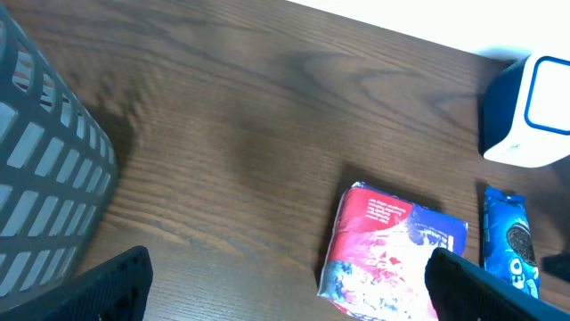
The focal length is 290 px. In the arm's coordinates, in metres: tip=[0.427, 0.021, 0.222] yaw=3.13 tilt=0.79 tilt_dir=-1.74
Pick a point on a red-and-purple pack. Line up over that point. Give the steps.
Red-and-purple pack: at (388, 233)
Where the gripper would land: (253, 258)
Error right in the image ~ 0.128 m
Error up in the image ~ 0.024 m
Image right, in the arm's axes = (cos(yaw), sin(yaw)) = (cos(3.13), sin(3.13)) = (-1.000, 0.012)
Image up, in the arm's axes = (-sin(yaw), cos(yaw)) = (-0.012, -1.000)
Move = error right * image right + error up * image up = 0.128 * (-1.000, 0.012) + 0.024 * (-0.012, -1.000) = (-0.128, -0.022) m
New position = tip + move = (0.427, 0.021) + (-0.128, -0.022) = (0.299, -0.001) m
Length of the move = sqrt((-0.128)**2 + (-0.022)**2) = 0.130 m
Lined up before the move (within 0.02 m)? 0.130 >= 0.02, so no
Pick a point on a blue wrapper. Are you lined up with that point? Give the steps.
Blue wrapper: at (508, 248)
Where the gripper would land: (253, 258)
Error right in the image ~ 0.286 m
Error up in the image ~ 0.012 m
Image right, in the arm's axes = (cos(yaw), sin(yaw)) = (cos(3.13), sin(3.13)) = (-1.000, 0.012)
Image up, in the arm's axes = (-sin(yaw), cos(yaw)) = (-0.012, -1.000)
Move = error right * image right + error up * image up = 0.286 * (-1.000, 0.012) + 0.012 * (-0.012, -1.000) = (-0.286, -0.009) m
New position = tip + move = (0.427, 0.021) + (-0.286, -0.009) = (0.141, 0.012) m
Length of the move = sqrt((-0.286)**2 + (-0.009)**2) = 0.286 m
Lined up (within 0.02 m)? 0.286 >= 0.02, so no
